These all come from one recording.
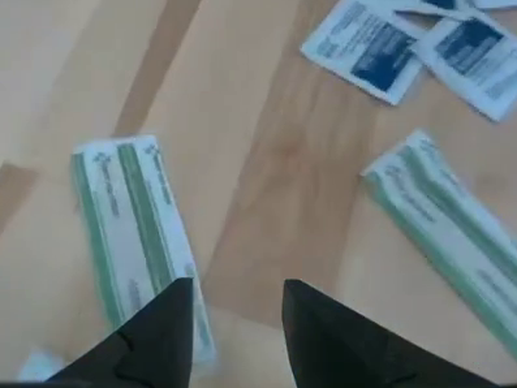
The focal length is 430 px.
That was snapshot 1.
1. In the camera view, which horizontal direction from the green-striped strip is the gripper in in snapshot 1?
left
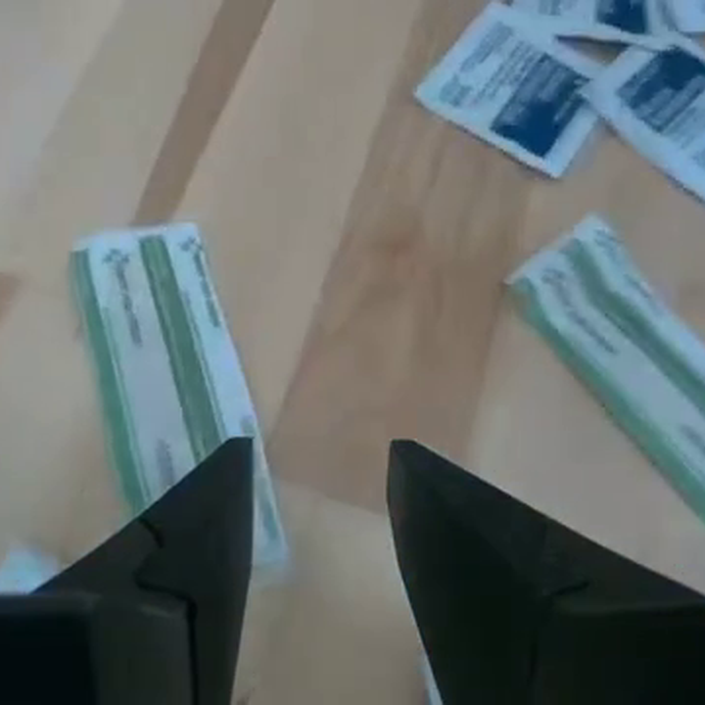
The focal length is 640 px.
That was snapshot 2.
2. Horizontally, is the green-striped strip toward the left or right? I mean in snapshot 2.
right
